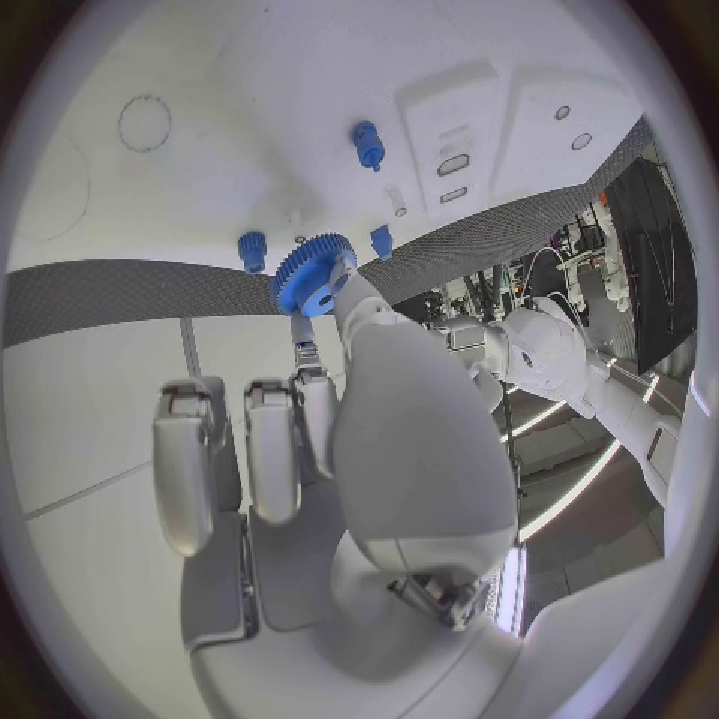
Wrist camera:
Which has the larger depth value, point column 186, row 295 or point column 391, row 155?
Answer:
Probably point column 186, row 295.
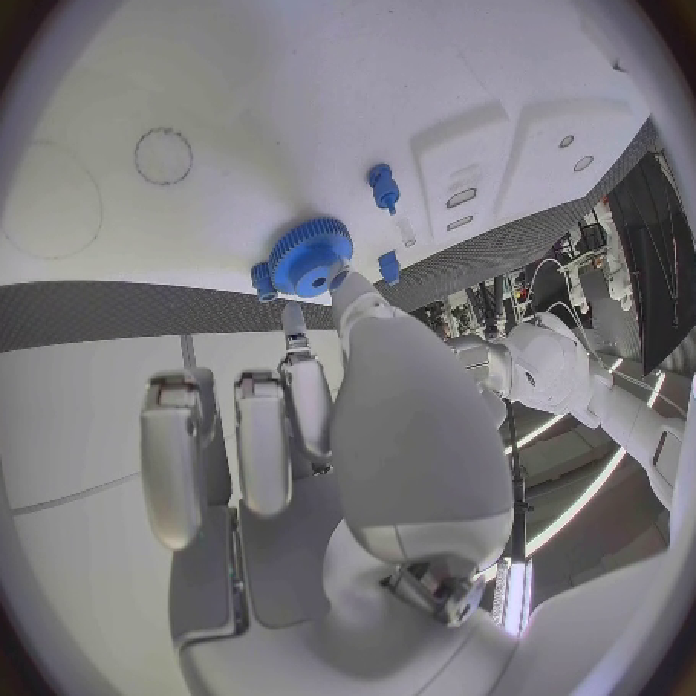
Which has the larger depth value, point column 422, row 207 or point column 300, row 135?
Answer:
Probably point column 422, row 207.
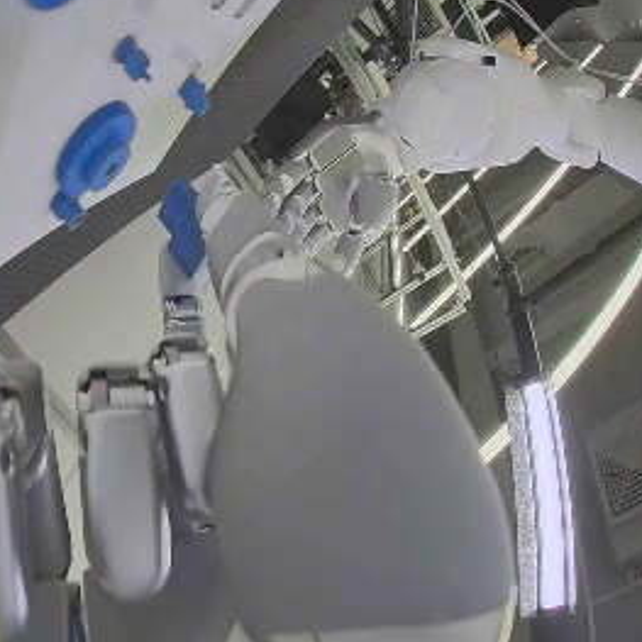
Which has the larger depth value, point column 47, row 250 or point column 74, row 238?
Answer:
Probably point column 74, row 238.
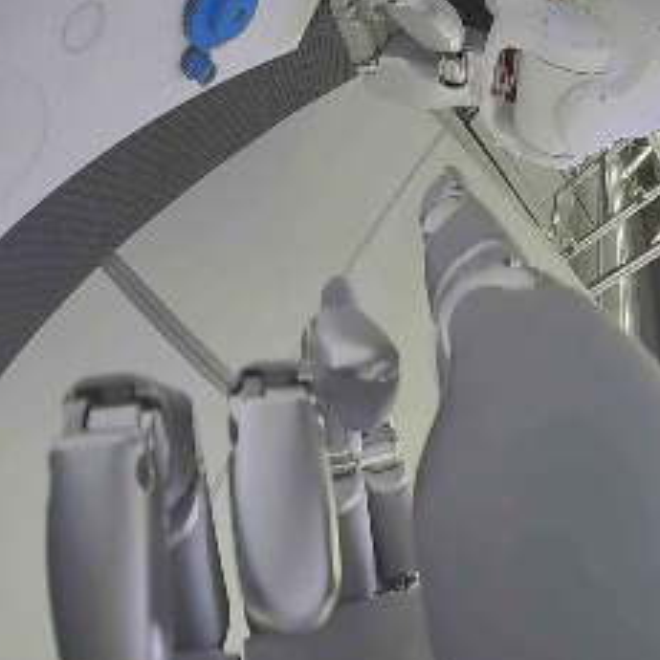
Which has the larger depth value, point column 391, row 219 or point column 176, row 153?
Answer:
Probably point column 391, row 219.
